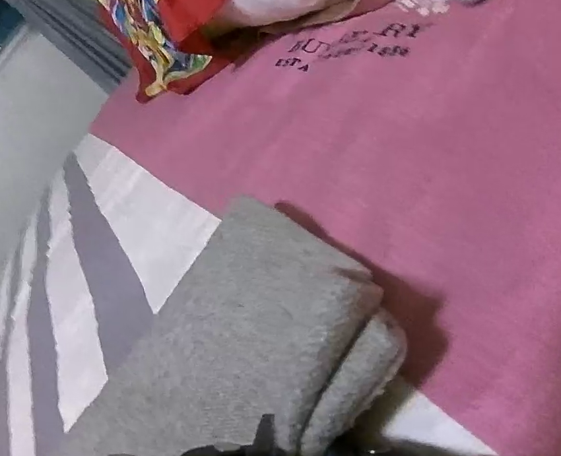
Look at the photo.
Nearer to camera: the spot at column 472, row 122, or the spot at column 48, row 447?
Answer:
the spot at column 472, row 122
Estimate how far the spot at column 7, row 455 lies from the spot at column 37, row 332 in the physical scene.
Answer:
13.1 centimeters
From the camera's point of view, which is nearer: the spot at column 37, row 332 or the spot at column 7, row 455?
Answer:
the spot at column 7, row 455
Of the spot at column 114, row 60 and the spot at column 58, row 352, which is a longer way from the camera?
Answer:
the spot at column 114, row 60
